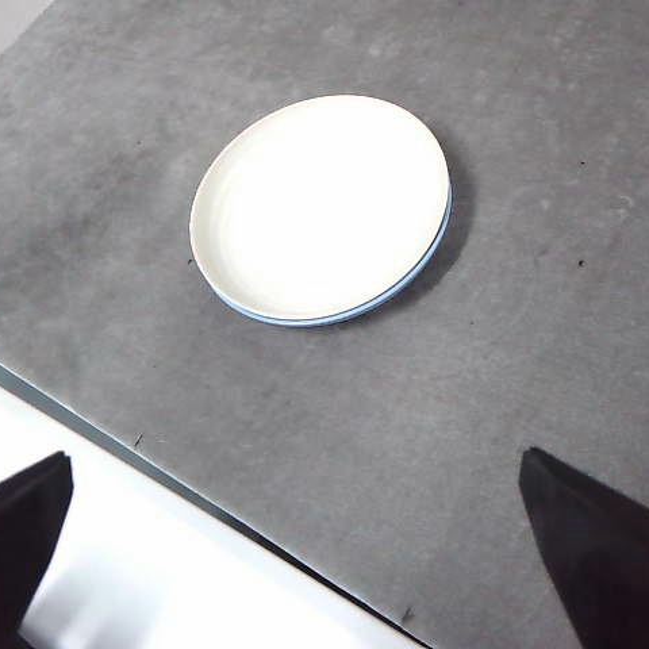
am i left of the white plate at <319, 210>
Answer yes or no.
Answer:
yes
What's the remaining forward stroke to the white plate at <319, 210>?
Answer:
Approx. 0.380 meters.
